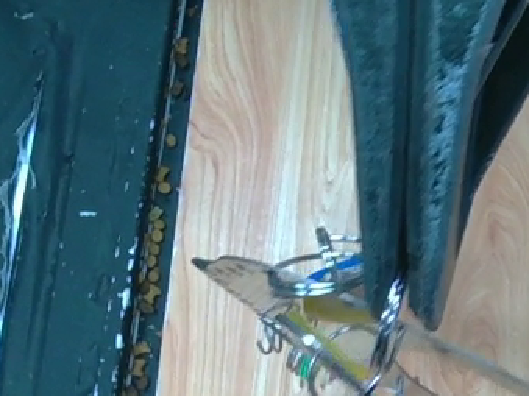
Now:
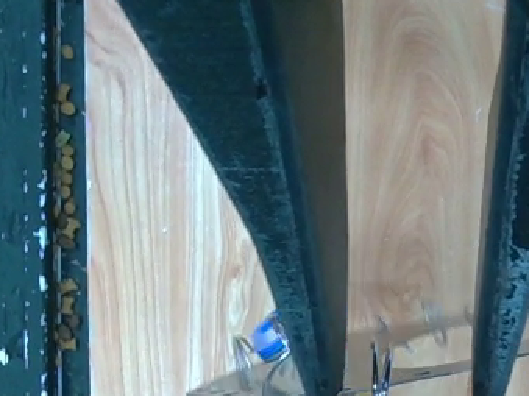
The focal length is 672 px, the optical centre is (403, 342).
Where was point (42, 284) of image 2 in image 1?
[119, 342]
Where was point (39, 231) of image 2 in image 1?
[123, 292]
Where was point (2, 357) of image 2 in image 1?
out of view
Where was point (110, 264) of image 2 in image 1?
[184, 326]
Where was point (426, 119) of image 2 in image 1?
[494, 206]
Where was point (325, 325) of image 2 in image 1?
moved
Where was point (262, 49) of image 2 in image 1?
moved
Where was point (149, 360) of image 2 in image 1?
out of view
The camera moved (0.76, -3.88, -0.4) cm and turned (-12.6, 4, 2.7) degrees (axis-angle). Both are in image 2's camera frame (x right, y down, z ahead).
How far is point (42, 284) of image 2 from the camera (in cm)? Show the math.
In image 1: (119, 342)
Lens distortion: small
Corrected for the turn = (119, 342) rotated by (12.6, -4, -2.7) degrees = (51, 205)
Shift in y = 205 − 284 = -79 px
Pixels from centre = 205 − 342 = -137 px
Depth = (focal length × move down − pixels from centre × move ahead) ÷ shift = (672 × (-3.88) − (-137) × (-0.4)) ÷ (-79) = (-2607.36 − 54.8) ÷ (-79) = -2662.16 ÷ (-79) = 33.7 cm
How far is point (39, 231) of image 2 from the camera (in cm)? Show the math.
In image 1: (123, 292)
Lens distortion: small
Corrected for the turn = (123, 292) rotated by (12.6, -4, -2.7) degrees = (47, 150)
Shift in y = 150 − 231 = -81 px
Pixels from centre = 150 − 342 = -192 px
Depth = (focal length × move down − pixels from centre × move ahead) ÷ shift = (672 × (-3.88) − (-192) × (-0.4)) ÷ (-81) = (-2607.36 − 76.8) ÷ (-81) = -2684.16 ÷ (-81) = 33.1 cm
